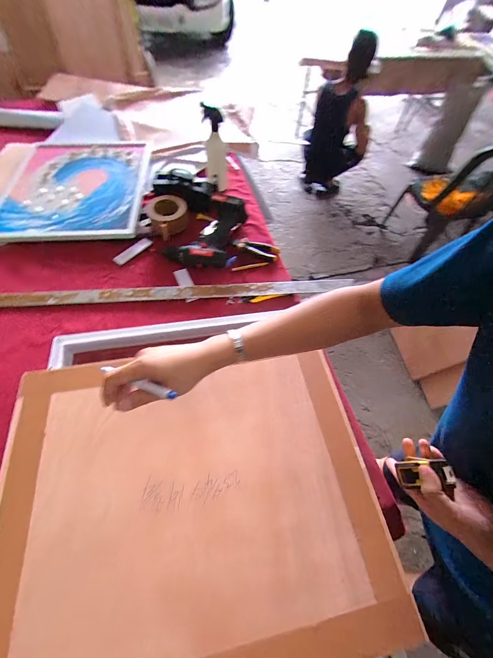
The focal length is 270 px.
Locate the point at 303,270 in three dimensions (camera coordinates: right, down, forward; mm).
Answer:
(386, -396, 1854)

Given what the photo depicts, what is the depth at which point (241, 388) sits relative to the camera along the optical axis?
553mm

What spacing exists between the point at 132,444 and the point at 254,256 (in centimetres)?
55.2

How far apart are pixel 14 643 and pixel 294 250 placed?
75.47 inches

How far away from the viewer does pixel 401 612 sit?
1.249 ft

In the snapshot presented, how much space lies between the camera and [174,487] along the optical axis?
1.477 feet

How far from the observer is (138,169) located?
88.6cm

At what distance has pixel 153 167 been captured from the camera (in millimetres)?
977

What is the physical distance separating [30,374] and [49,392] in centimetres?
6.2

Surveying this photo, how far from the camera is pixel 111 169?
90.9cm

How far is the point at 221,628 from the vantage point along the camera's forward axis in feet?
1.181

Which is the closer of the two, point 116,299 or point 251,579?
point 251,579

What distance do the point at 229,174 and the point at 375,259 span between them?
1315 millimetres

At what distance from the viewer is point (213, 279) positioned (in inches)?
29.16

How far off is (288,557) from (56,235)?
90.9 centimetres

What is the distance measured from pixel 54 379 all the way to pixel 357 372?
133.5 centimetres

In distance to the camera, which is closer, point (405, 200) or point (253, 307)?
point (253, 307)

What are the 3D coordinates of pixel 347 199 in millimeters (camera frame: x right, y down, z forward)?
(820, -1052, 2220)

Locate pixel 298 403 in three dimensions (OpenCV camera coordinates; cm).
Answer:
(10.5, 15.1, 55.3)

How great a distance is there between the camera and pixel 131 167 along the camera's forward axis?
2.937 feet

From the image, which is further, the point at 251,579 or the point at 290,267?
the point at 290,267

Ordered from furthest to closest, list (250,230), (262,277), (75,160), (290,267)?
(290,267)
(75,160)
(250,230)
(262,277)

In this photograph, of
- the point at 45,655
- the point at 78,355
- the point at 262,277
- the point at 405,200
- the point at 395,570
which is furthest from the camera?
the point at 405,200
